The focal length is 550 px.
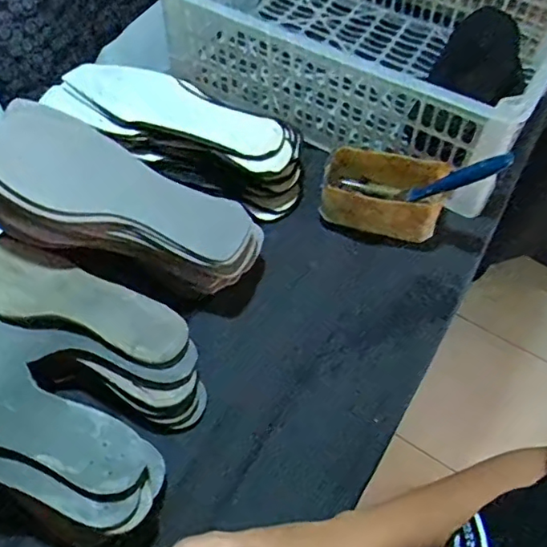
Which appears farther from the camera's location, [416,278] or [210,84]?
[210,84]

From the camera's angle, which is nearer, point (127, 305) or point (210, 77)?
point (127, 305)

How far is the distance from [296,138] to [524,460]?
37.9cm

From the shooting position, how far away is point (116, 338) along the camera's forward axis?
477 mm

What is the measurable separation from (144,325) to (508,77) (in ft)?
2.097

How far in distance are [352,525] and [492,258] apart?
3.806 feet

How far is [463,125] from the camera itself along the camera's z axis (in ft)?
1.769

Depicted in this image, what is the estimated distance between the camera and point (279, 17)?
806mm

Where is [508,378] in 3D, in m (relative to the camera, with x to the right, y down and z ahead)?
(0.596, 0.265, 1.396)

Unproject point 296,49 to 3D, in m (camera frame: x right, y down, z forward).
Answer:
(0.024, -0.235, 0.577)

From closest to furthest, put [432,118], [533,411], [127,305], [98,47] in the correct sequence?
[127,305]
[432,118]
[98,47]
[533,411]

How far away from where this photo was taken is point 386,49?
2.617 feet

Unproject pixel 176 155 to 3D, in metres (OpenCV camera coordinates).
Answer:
(-0.108, -0.131, 0.613)

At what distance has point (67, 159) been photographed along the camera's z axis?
49.4cm

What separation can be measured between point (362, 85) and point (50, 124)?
0.306 m

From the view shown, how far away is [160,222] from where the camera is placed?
0.502 metres

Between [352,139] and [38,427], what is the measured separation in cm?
46.2

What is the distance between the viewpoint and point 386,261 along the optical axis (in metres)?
0.602

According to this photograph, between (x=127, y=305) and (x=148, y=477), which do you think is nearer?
(x=148, y=477)

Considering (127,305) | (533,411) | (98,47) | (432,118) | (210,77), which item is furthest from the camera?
(533,411)

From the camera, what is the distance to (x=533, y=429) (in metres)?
1.402

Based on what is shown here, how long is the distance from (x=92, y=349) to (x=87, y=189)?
0.468 feet

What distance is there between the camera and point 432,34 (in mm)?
779
